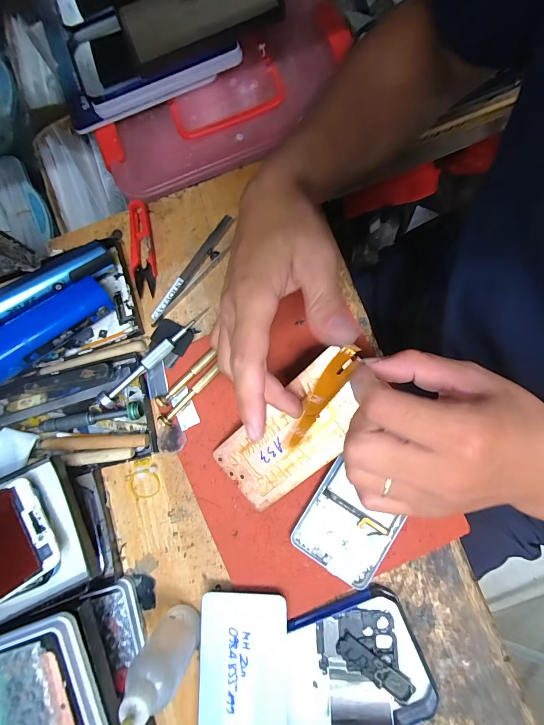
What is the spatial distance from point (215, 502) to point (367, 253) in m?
0.823

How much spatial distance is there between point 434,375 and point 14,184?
58.7 centimetres

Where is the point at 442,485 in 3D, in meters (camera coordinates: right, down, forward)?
(0.088, 0.064, 0.173)

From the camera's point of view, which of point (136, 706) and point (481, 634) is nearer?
point (136, 706)

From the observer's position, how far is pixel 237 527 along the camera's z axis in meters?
0.295

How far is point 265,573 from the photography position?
0.291m

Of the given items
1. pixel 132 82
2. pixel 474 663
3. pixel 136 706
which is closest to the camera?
pixel 136 706

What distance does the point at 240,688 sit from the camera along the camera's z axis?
0.267 m

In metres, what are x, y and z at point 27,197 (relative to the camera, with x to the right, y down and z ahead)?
(-0.341, -0.231, 0.465)

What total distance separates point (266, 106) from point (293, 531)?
0.452m

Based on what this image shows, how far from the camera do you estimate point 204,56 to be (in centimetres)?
36.5

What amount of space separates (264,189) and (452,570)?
1.106ft

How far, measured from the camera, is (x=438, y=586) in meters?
0.281

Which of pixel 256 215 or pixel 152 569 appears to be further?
pixel 152 569

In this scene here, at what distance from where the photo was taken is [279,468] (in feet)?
0.929

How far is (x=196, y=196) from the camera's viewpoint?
1.130 ft

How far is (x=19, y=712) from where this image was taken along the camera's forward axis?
21.2 centimetres

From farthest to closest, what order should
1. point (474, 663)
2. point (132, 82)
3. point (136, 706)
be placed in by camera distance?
1. point (132, 82)
2. point (474, 663)
3. point (136, 706)

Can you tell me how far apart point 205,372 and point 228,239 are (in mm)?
139

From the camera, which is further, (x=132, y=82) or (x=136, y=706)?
(x=132, y=82)

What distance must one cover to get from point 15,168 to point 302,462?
0.559 meters

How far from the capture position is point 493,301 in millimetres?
271

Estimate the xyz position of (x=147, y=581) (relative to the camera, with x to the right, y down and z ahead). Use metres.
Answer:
(-0.111, 0.196, 0.299)
